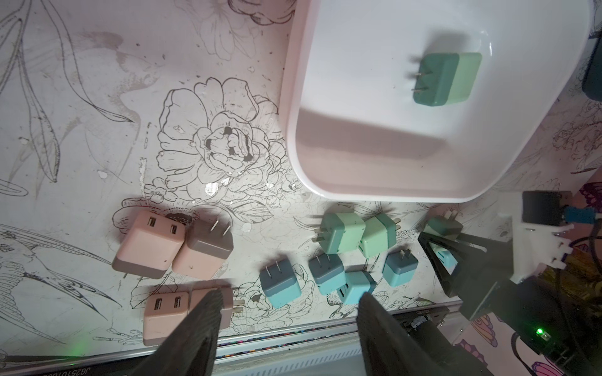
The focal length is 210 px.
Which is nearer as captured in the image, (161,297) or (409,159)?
(161,297)

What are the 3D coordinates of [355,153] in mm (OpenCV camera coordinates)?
(69, -32, 228)

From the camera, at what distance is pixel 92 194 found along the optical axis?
0.549 ft

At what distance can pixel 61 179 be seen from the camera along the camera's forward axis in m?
0.156

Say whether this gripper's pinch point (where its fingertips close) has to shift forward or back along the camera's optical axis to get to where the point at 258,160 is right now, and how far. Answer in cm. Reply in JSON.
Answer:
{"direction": "forward", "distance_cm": 10.3}

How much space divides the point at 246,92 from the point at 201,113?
3.9 cm

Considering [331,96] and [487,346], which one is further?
[487,346]

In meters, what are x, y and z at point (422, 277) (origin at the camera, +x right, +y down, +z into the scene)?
(0.257, 0.169, 0.413)

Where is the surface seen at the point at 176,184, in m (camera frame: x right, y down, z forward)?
(-0.100, 0.000, 0.184)

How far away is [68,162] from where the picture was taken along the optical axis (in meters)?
0.153

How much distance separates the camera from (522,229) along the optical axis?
22.0 centimetres

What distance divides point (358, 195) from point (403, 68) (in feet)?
0.422

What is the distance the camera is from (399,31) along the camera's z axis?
0.604 ft

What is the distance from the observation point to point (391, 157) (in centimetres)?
24.6

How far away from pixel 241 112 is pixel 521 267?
316mm

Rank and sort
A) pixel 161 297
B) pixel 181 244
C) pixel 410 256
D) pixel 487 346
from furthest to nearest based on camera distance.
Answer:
1. pixel 487 346
2. pixel 410 256
3. pixel 161 297
4. pixel 181 244

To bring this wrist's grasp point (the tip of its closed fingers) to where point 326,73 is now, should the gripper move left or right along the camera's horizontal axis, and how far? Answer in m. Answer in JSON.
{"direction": "right", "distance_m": 0.030}

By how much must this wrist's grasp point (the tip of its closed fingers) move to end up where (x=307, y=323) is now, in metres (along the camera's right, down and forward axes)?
(0.028, 0.168, 0.260)

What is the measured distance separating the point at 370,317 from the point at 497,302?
25.1 cm

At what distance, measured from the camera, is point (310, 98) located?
185mm

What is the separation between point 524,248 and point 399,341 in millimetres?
257

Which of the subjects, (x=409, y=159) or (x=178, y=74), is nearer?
(x=178, y=74)

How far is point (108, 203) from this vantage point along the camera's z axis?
174 millimetres

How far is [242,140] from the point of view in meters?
0.185

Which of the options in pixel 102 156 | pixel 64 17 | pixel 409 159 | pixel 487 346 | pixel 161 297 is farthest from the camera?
pixel 487 346

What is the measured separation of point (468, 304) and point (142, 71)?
37.5cm

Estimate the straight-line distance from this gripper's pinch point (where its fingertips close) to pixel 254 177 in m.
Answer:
0.128
